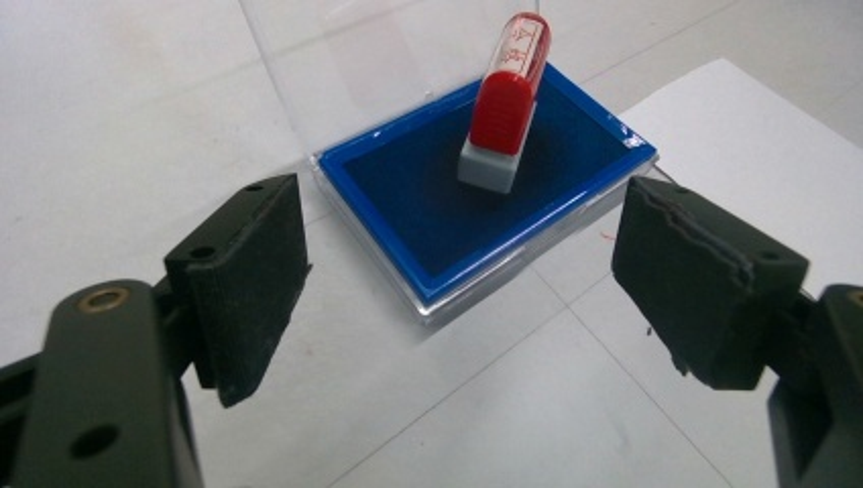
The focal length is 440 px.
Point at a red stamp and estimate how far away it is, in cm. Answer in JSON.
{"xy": [505, 104], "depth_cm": 15.2}
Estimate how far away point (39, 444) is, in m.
0.05
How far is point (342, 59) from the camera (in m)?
0.25
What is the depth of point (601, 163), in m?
0.20
